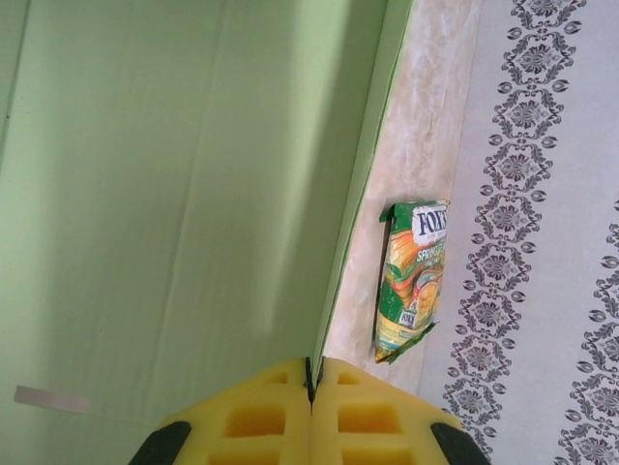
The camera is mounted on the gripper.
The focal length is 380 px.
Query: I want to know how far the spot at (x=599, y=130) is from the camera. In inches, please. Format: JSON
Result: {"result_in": 15}
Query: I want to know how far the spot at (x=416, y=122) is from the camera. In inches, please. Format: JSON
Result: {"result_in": 14}
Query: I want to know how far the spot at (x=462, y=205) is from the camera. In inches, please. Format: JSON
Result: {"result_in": 19}
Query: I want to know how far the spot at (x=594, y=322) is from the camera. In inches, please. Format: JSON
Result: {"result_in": 16}
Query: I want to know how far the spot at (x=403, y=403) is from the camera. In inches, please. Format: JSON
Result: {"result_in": 3}
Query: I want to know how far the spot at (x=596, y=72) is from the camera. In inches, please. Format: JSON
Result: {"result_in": 15}
